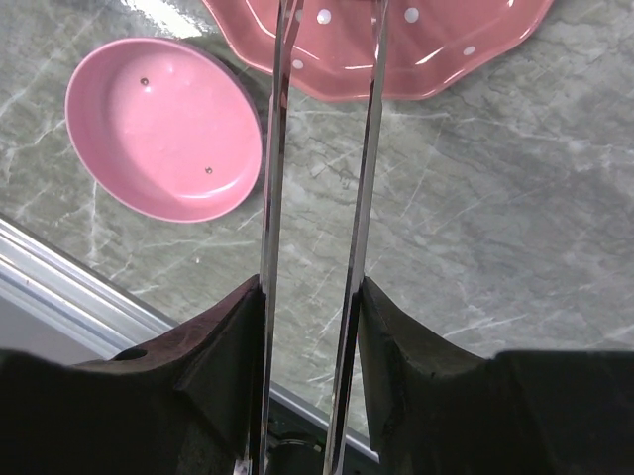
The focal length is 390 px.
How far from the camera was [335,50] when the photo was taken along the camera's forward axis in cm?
20.6

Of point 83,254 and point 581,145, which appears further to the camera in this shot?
point 83,254

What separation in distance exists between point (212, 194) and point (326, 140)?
87 mm

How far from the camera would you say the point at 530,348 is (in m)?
0.282

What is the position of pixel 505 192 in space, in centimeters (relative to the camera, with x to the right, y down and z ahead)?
(10.9, -2.6, 23.3)

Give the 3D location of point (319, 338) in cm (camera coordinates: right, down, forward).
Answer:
(-0.4, 8.4, 31.7)

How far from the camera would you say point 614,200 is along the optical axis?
223 millimetres

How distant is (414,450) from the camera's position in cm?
6.2

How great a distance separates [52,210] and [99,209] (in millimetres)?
45

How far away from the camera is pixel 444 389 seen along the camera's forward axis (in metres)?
0.045

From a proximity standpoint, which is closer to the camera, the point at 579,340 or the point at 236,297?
the point at 236,297

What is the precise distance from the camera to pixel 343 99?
20.3 centimetres

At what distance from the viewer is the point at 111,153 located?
24.6cm

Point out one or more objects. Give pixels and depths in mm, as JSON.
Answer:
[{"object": "pink dotted plate", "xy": [436, 49], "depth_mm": 195}, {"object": "pink lid", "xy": [163, 129], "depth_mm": 244}]

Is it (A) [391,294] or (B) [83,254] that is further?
(B) [83,254]

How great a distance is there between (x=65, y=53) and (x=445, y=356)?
0.953ft

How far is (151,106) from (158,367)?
0.215m

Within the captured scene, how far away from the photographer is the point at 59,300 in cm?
35.7
